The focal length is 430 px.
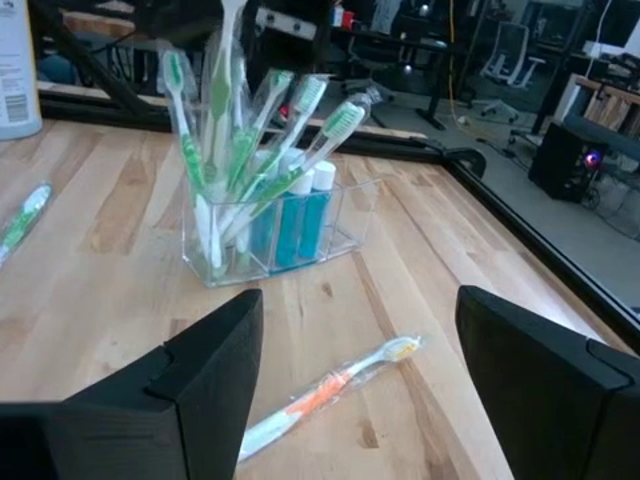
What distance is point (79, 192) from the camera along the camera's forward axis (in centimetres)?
45.5

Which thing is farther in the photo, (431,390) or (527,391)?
(431,390)

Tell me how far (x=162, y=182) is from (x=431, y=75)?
4.830m

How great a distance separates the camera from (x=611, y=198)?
10.709 ft

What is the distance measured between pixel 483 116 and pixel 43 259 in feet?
18.070

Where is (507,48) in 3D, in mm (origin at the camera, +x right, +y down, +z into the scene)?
(2142, -2189, 4894)

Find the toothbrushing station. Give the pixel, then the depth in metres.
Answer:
[264, 232], 0.376 metres

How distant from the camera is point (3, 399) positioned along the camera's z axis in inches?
9.66

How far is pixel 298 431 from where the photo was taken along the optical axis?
0.860 ft

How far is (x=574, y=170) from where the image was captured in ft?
10.043

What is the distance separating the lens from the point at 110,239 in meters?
0.396

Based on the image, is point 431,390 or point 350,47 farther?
point 350,47

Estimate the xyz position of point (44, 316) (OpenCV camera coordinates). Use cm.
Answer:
(-19.2, 5.3, 30.4)

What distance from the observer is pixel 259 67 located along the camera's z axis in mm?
321

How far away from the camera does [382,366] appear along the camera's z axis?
316 millimetres

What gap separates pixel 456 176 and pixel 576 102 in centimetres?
346.5

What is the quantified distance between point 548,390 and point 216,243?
0.997 ft

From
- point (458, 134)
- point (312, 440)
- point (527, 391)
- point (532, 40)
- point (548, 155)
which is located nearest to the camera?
point (527, 391)
